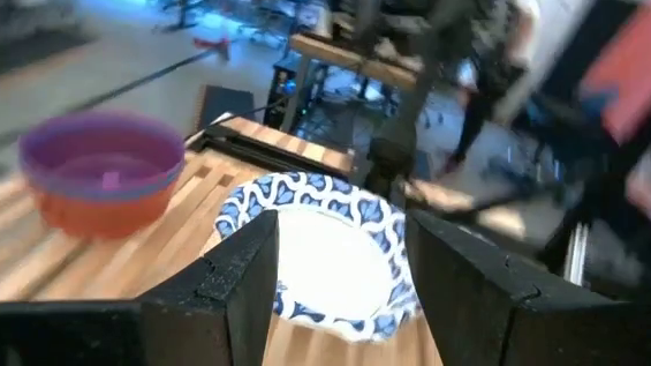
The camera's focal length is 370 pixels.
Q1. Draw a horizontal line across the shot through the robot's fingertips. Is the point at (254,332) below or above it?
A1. below

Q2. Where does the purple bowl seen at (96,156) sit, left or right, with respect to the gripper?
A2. left

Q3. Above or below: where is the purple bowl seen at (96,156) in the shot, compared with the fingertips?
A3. above

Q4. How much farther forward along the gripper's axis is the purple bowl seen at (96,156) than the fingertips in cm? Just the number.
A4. 22.3

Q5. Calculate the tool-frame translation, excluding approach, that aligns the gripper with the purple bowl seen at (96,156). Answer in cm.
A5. left 20.6, down 5.5

